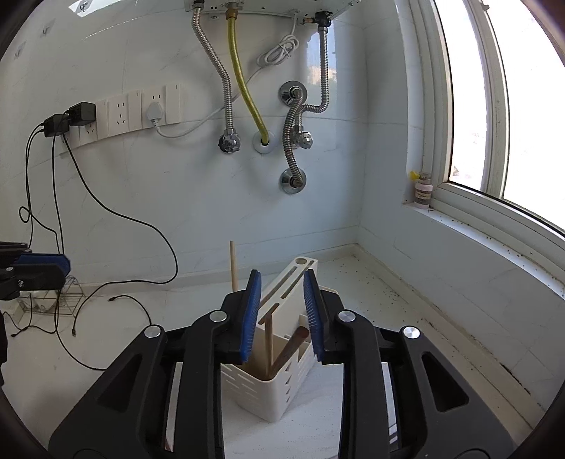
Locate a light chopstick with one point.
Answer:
[269, 335]

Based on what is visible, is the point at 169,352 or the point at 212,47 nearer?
the point at 169,352

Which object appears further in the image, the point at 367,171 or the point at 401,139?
the point at 367,171

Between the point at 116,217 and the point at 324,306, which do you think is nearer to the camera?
the point at 324,306

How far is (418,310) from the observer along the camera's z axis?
402 mm

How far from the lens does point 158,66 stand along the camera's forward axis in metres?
0.31

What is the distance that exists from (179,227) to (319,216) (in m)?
0.35

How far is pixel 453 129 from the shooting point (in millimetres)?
346

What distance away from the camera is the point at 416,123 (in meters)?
0.39

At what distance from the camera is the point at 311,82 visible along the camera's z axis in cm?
42.7

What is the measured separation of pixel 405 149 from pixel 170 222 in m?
0.56

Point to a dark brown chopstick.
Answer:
[290,344]

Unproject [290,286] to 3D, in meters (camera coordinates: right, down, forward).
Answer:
(0.012, 0.084, 0.281)

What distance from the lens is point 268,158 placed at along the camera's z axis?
1.550 ft

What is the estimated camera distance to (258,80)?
39.4 centimetres

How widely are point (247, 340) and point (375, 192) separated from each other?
55.4 cm

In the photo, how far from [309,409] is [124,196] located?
0.55 meters

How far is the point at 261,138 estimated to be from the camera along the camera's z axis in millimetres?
435

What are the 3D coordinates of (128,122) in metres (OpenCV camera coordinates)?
(-0.317, -0.209, 0.334)
